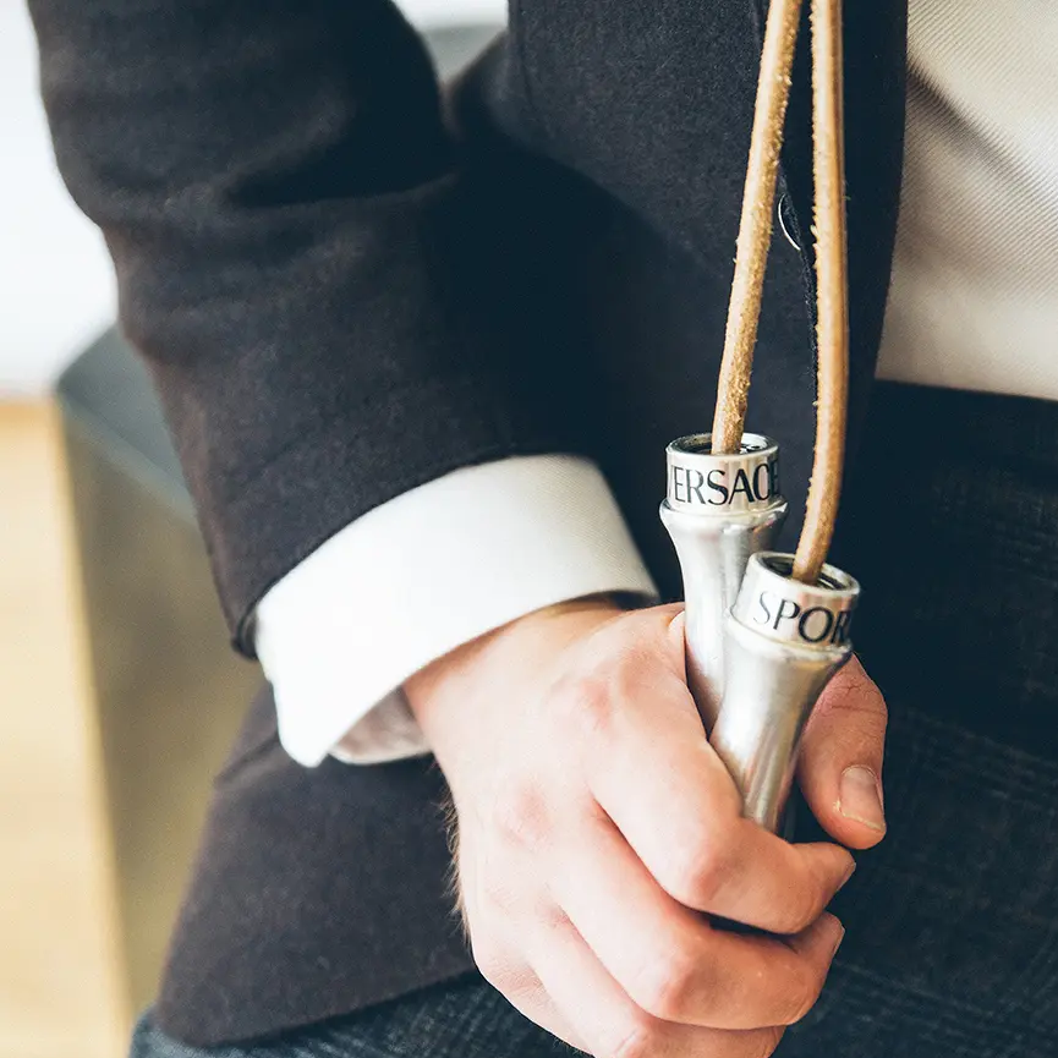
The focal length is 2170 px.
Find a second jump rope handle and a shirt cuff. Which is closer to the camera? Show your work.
Second jump rope handle: at (716, 542), depth ≈ 50.3 cm
Shirt cuff: at (431, 593), depth ≈ 63.0 cm
Compare the depths: 50.3 < 63.0
Answer: second jump rope handle
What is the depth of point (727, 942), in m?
0.515
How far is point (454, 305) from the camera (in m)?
0.650
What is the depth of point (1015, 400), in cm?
64.6
